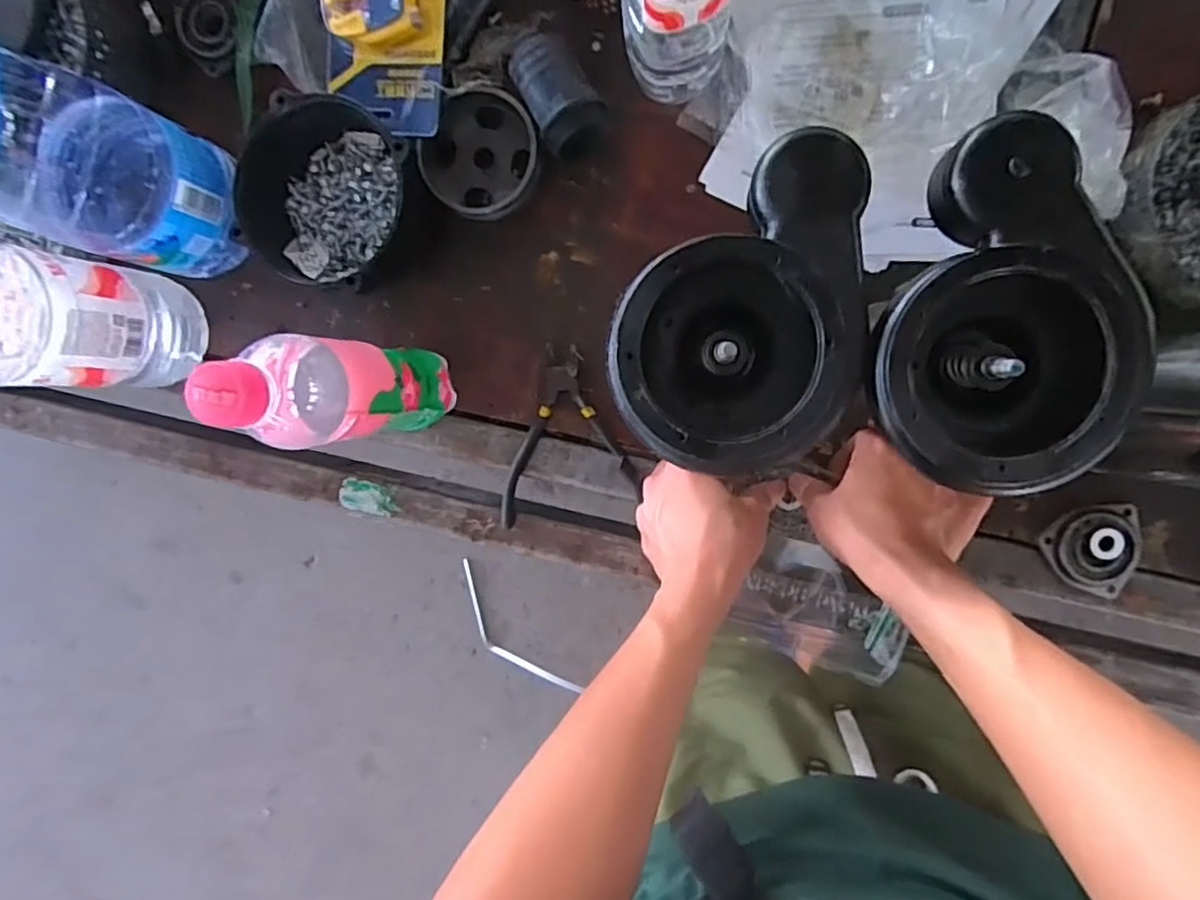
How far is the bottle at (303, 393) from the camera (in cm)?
41.0
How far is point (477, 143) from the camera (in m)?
0.463
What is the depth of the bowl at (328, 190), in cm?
48.3
